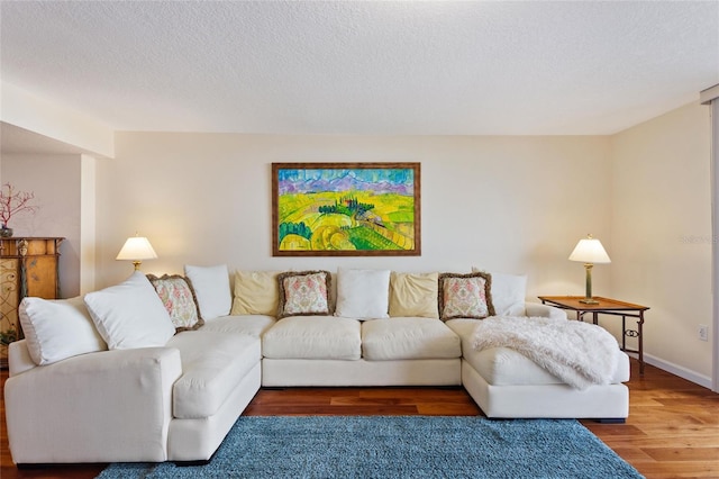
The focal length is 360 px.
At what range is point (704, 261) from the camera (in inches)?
113

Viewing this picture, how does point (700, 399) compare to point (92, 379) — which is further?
point (700, 399)

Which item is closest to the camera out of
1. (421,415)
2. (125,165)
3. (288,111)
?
(421,415)

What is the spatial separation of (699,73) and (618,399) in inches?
89.7

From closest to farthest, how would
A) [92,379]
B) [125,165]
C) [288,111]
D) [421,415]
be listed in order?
[92,379] < [421,415] < [288,111] < [125,165]

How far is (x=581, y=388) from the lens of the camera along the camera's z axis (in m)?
2.23

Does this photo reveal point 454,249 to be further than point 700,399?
Yes

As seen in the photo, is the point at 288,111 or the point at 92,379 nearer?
the point at 92,379

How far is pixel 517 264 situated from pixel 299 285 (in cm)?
235

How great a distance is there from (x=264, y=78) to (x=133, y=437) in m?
2.30

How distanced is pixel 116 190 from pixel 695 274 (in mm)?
5487

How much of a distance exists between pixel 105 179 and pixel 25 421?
2.72 metres

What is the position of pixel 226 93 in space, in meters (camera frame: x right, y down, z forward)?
(-1.03, -1.13, 2.77)

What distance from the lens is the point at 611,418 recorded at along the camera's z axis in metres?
2.28

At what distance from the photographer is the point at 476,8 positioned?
1.74 m

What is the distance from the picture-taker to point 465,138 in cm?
390

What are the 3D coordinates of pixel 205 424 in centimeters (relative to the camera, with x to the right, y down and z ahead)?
(-81, 97, 187)

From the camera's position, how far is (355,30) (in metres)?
1.94

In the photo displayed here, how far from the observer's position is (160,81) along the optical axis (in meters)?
2.55

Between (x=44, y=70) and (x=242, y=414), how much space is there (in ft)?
8.75

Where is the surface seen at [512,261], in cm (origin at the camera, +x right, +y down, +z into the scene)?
(167, 24, 388)

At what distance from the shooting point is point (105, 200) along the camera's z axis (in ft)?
12.5

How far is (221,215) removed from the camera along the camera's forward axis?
3.83 meters
